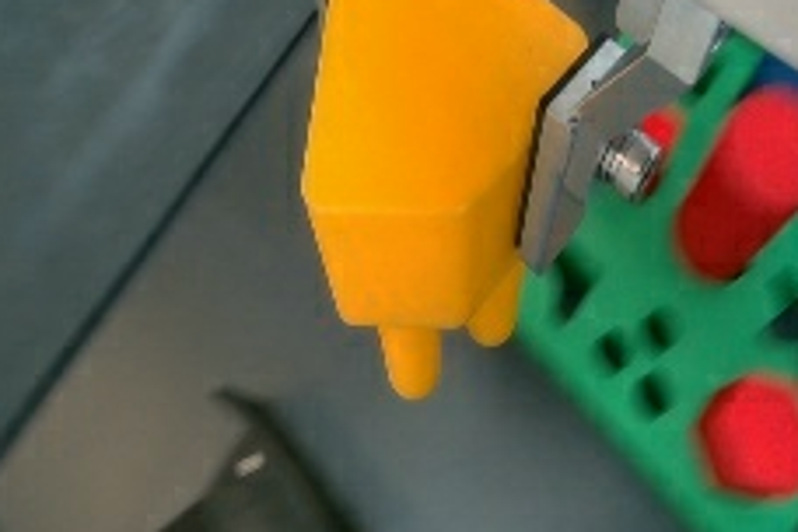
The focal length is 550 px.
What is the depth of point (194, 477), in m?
0.45
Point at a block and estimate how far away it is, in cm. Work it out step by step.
Pixel: (439, 57)
Edges: (309, 133), (519, 188)
Apparent span = sqrt((519 - 309)^2 + (188 - 133)^2) = 217 px
Physical span: about 4.5 cm
Depth = focal length * physical span / apparent span = 550 * 4.5 / 217 = 11.4 cm
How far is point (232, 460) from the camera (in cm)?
43.5
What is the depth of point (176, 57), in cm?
49.0
